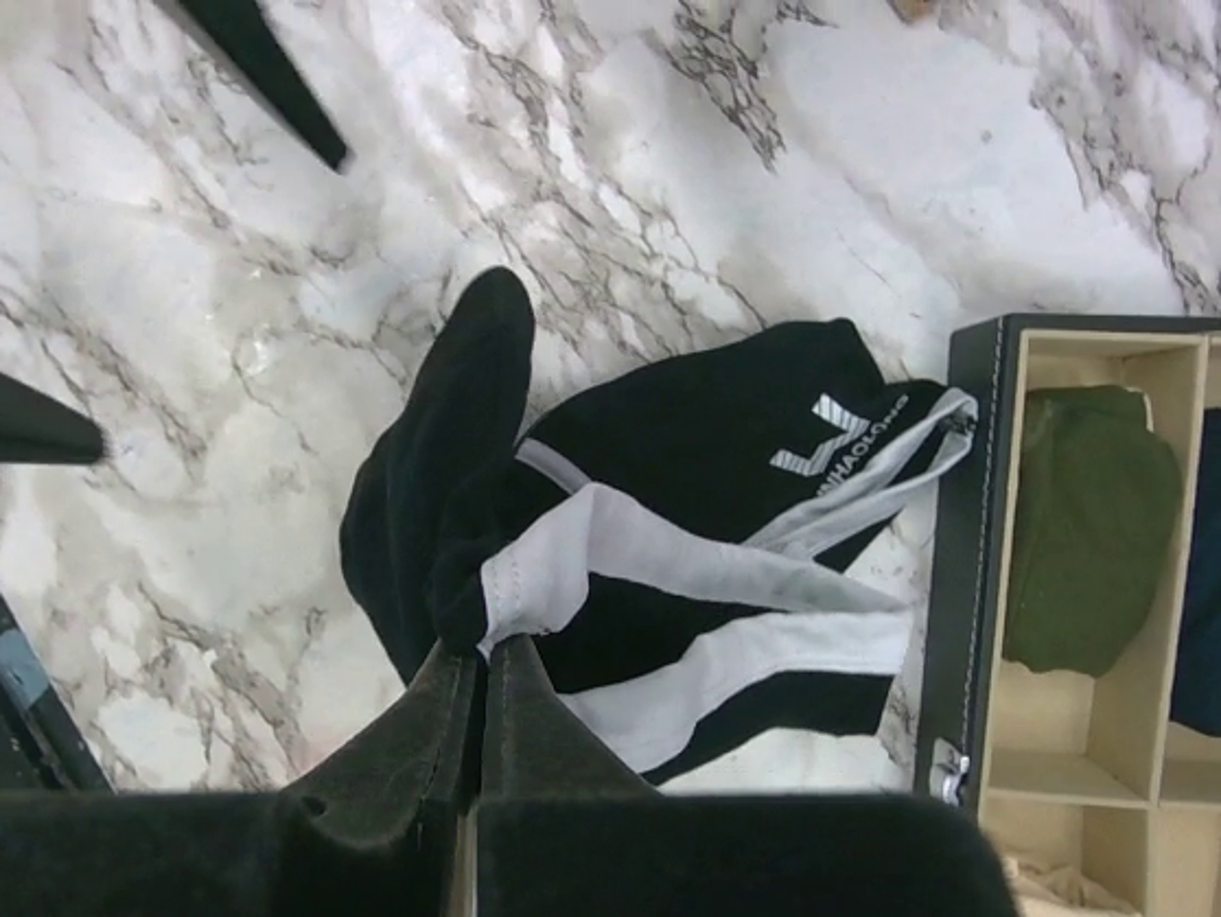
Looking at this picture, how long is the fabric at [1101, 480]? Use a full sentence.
The overall length of the fabric at [1101, 480] works out to 10.1 centimeters.
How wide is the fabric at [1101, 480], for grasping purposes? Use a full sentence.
In reality, the fabric at [1101, 480] is 5.0 centimeters wide.
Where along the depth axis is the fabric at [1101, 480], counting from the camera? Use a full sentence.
The distance from the camera to the fabric at [1101, 480] comes out to 29.3 centimeters.
